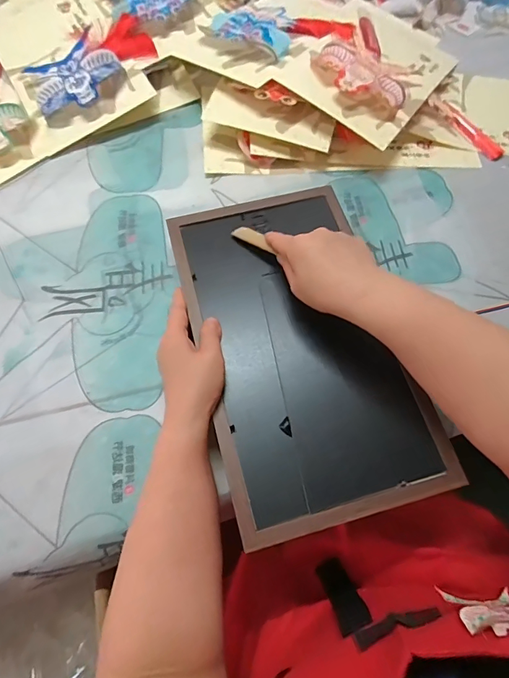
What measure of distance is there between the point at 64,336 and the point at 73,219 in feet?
0.548

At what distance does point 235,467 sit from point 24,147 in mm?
531

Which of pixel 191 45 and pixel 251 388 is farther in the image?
pixel 191 45

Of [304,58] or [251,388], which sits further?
[304,58]

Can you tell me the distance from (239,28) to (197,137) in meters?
0.155

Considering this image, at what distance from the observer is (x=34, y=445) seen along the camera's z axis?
39.9cm

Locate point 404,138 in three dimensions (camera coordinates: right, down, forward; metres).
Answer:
(0.213, -0.286, 0.572)

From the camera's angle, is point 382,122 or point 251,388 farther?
point 382,122

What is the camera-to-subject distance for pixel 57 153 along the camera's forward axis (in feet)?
1.825

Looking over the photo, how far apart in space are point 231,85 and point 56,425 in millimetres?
493

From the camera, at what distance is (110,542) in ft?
1.220

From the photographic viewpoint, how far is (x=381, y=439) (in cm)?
36.5

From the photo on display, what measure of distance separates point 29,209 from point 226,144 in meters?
0.273

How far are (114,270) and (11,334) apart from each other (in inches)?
5.23

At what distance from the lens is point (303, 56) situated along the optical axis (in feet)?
1.815

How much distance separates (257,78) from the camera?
1.736ft

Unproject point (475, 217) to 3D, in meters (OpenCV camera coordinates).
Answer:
(0.286, -0.158, 0.520)

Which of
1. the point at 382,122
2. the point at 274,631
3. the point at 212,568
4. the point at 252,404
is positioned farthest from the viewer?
the point at 382,122

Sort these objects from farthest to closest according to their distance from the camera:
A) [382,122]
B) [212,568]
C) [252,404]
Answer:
[382,122], [252,404], [212,568]

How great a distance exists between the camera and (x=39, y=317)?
454mm

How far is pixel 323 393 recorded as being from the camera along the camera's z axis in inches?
14.86

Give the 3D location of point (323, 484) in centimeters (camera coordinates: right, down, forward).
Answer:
(6.0, 12.6, 34.6)

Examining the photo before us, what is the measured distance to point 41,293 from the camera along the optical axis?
46.8cm
